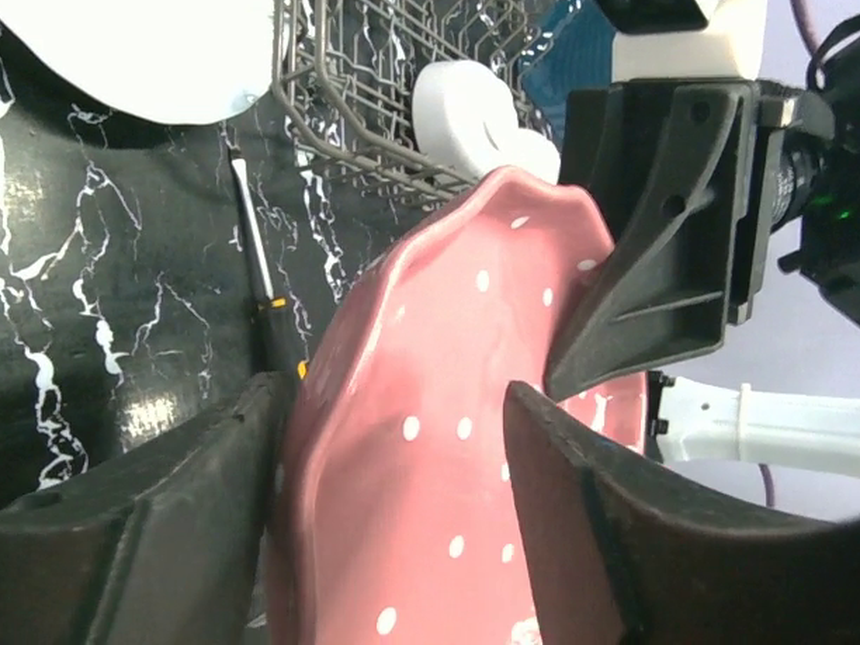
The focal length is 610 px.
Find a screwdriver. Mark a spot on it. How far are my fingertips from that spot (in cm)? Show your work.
Where the fingertips would meet: at (389, 386), depth ≈ 14.9 cm
Screwdriver: at (276, 308), depth ≈ 37.8 cm
Forward = object depth - fingertip depth = 37.8 - 14.9 = 22.9 cm
Right of the fingertips ≈ -7.4 cm
Down from the fingertips ≈ -2.1 cm
Distance = √(forward² + right² + down²) = √(22.9² + (-7.4)² + (-2.1)²) = 24.2 cm
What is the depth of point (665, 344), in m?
0.238
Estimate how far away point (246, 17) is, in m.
0.352
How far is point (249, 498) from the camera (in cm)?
11.6
